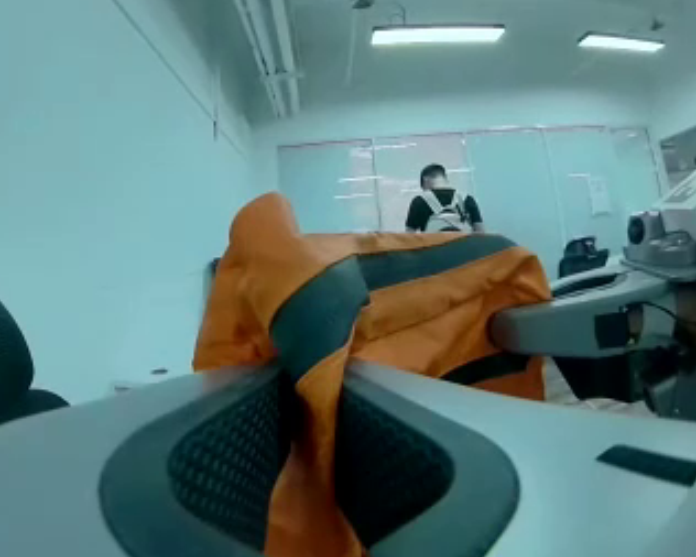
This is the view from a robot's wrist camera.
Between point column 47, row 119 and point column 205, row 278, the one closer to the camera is point column 47, row 119.
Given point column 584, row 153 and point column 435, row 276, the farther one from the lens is point column 584, row 153.
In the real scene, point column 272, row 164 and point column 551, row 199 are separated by 12 ft, point to point.
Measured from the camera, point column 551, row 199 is 13 ft away.
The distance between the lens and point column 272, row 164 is 12 ft.
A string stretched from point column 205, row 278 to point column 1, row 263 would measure 5 ft.
